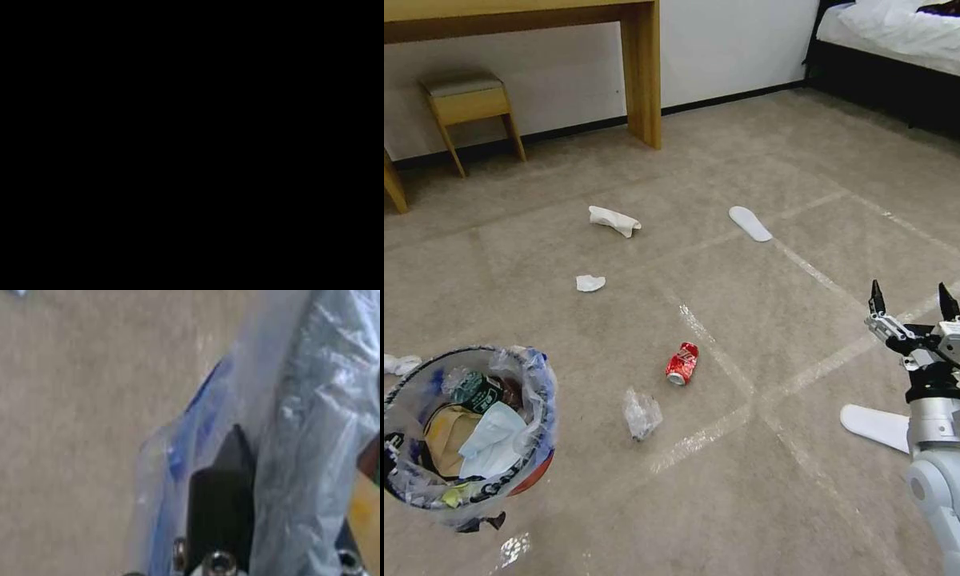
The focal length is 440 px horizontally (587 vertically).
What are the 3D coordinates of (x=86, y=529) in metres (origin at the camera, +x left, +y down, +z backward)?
(0.117, 0.084, -0.509)

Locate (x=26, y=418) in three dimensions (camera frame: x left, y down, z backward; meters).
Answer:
(0.195, -0.012, -0.542)

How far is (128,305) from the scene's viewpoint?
660 mm

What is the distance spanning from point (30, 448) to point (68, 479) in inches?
2.02

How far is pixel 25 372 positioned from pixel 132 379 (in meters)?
0.14

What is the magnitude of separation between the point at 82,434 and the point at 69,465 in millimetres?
37

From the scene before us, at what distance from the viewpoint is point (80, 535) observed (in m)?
0.50

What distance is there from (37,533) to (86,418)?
12.8 cm

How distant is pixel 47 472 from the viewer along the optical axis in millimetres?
523

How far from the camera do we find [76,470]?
0.53 metres

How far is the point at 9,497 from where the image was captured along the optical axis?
1.631ft

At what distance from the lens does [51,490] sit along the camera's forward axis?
0.52 m

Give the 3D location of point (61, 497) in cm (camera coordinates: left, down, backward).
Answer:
(14.7, 5.6, -51.5)

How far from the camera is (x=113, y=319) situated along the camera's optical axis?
0.64 m

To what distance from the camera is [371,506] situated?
0.465 ft

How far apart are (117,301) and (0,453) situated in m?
0.24

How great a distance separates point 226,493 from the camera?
111 millimetres
